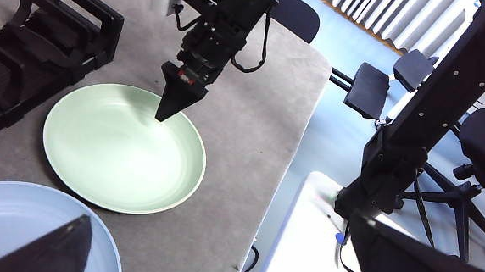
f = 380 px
I need the width of the green plate. -> 0.20 m
